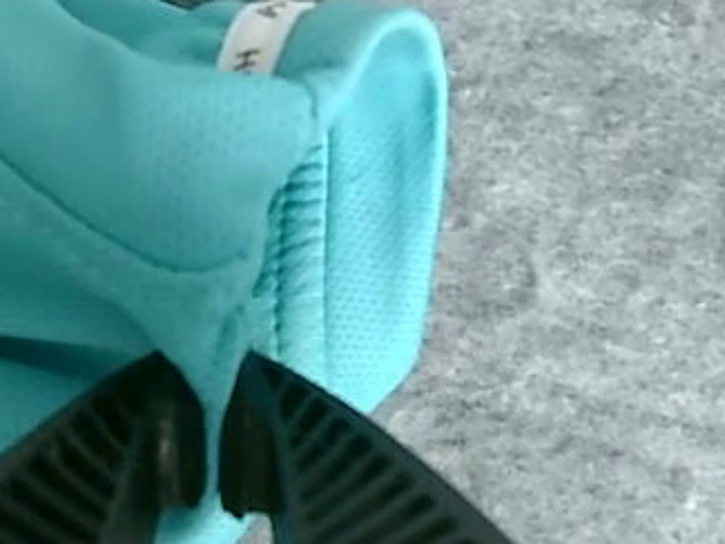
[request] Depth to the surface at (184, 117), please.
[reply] About 12.8 centimetres.
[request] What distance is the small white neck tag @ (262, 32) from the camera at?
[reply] About 13.4 centimetres.
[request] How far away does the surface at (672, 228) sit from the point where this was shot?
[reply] About 17.2 centimetres.
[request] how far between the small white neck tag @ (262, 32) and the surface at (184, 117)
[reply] About 1.7 centimetres.
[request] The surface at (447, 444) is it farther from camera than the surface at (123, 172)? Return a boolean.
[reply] True
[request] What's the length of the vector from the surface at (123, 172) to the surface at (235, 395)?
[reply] About 3.3 centimetres.
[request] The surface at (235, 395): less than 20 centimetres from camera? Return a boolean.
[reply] True
